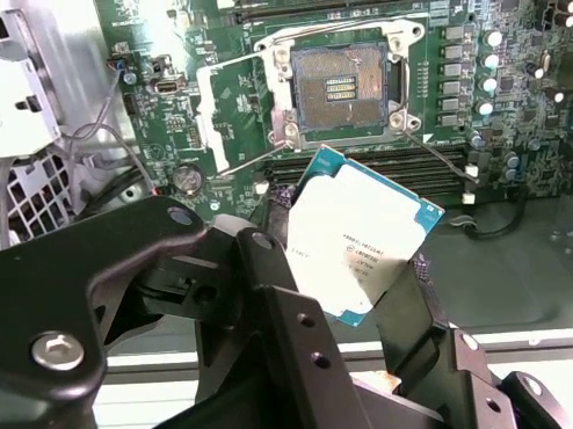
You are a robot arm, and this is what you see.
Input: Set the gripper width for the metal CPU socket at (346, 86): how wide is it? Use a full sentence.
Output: The span of the metal CPU socket at (346, 86) from edge to edge is 2.3 inches.
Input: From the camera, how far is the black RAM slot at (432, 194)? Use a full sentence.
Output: The black RAM slot at (432, 194) has a depth from the camera of 13.1 inches.
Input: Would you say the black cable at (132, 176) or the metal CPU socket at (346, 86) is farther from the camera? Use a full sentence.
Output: As for the black cable at (132, 176) and the metal CPU socket at (346, 86), the farther away is the black cable.
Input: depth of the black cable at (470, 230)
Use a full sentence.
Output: The black cable at (470, 230) lies at roughly 12.4 inches from the camera.
